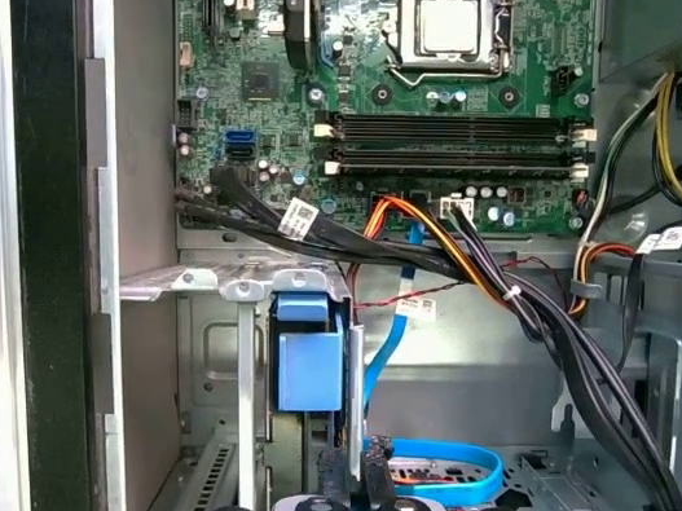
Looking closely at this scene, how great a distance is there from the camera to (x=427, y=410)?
335mm

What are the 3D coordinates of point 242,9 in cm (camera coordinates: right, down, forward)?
(-5.4, -13.6, 28.4)

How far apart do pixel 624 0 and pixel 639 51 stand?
1.53 inches

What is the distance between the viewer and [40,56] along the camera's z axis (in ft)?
0.47

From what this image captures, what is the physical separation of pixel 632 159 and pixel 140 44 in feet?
0.94

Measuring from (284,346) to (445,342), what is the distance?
189 millimetres

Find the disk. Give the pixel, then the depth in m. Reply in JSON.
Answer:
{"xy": [307, 356], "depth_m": 0.168}

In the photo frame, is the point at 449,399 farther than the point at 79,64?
Yes

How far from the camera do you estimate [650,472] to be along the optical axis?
0.681ft

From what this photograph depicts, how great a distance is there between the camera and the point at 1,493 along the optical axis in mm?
326

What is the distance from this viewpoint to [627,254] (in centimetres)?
28.0

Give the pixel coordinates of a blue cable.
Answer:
[445,450]

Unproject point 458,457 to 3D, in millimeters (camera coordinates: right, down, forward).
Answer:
(75, 129, 325)

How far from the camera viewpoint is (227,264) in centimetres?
31.2

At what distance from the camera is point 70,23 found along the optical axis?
0.14 metres

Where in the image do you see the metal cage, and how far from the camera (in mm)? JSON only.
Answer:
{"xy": [233, 283], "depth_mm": 165}

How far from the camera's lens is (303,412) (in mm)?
174

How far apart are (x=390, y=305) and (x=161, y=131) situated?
0.17m

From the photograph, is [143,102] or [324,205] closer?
[143,102]

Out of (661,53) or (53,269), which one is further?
(661,53)

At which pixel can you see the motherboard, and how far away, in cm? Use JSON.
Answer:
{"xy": [400, 83], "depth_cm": 30.3}
